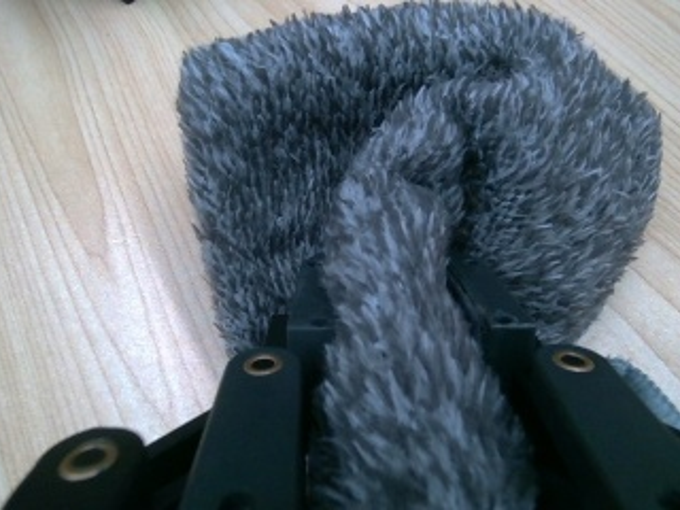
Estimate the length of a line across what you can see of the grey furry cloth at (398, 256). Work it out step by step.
Real size: about 9.4 cm
Edges: (205, 256), (630, 256)
Size in the image = 630 - 205 = 425 px
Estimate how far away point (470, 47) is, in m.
0.10
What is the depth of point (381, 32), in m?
0.10
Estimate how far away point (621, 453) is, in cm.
5.1
